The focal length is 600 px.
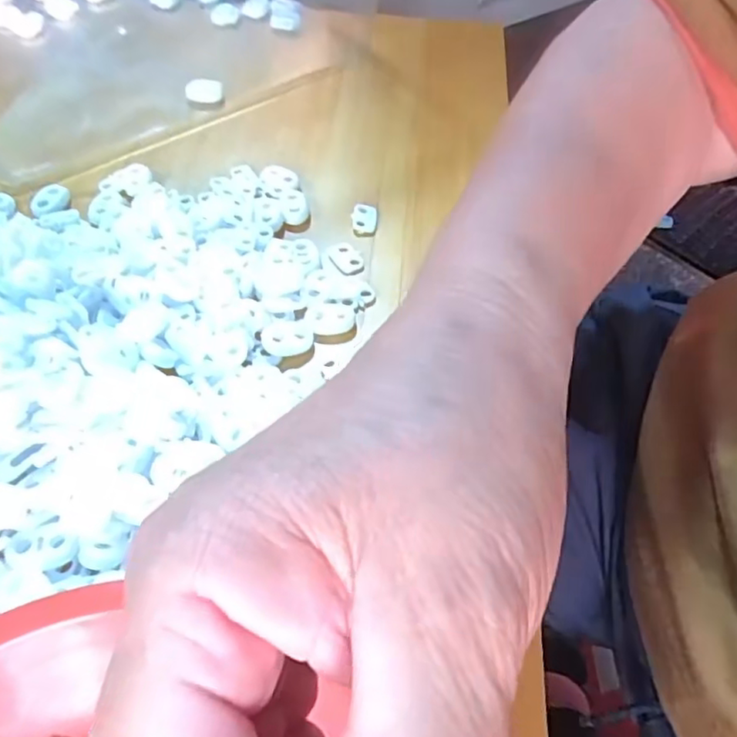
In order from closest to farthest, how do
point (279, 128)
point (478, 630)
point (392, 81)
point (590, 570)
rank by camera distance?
point (478, 630) < point (590, 570) < point (279, 128) < point (392, 81)

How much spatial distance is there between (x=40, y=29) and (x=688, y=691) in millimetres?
535

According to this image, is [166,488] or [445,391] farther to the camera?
[166,488]

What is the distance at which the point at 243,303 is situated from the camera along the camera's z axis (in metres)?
0.258

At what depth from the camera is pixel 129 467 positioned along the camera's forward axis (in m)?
0.207

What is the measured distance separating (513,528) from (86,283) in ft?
0.730

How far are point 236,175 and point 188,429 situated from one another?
0.538 ft

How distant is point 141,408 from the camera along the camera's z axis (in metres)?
0.219

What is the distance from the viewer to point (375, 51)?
1.339 ft

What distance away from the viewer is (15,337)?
22.1 cm

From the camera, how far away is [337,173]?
0.333 metres

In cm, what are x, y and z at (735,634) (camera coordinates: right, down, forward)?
(13.9, 10.0, 22.7)

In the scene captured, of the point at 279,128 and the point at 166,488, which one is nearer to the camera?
the point at 166,488

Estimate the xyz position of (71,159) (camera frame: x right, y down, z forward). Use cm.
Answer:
(-16.7, -11.7, 33.7)

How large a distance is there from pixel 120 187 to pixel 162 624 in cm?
28.4

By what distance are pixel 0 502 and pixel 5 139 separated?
23.8cm

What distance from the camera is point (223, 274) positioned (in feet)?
0.875

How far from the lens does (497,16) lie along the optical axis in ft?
2.813

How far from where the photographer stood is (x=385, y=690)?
79 millimetres

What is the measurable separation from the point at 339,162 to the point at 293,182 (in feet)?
0.124

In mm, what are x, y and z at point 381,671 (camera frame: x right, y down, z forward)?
(2, 41, 81)

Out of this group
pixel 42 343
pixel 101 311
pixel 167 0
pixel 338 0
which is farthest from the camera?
pixel 338 0
